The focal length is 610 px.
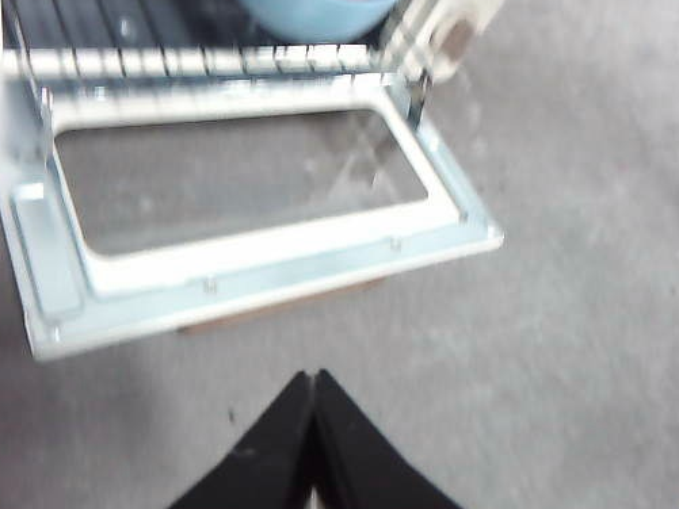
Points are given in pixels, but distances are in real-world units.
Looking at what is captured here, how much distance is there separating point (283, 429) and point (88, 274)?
228 millimetres

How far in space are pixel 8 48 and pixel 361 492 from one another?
332 millimetres

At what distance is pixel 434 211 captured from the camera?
41.8cm

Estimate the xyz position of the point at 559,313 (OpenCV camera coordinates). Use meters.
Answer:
(0.162, 0.043, 0.465)

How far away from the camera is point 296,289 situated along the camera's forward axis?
0.334 metres

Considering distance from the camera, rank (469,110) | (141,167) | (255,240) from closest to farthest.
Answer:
(255,240) < (141,167) < (469,110)

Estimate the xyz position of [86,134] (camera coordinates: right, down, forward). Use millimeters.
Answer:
(-161, -76, 383)

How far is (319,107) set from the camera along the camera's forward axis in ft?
1.586

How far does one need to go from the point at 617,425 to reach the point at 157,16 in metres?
0.429

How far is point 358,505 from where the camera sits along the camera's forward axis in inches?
2.96

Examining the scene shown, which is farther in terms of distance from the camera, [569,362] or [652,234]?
[652,234]

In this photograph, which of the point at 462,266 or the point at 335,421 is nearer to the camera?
the point at 335,421

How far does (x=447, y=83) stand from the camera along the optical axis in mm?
568

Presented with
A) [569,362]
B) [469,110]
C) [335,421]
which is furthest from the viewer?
[469,110]

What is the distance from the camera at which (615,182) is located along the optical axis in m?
0.589

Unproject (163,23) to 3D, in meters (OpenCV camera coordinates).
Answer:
(-0.127, -0.167, 0.437)

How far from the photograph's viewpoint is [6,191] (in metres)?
0.298

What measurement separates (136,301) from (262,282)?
0.218 feet

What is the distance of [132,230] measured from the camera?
1.182 feet

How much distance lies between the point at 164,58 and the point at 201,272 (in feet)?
0.472

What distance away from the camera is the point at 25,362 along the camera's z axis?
0.299m

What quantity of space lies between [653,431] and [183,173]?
0.365 metres
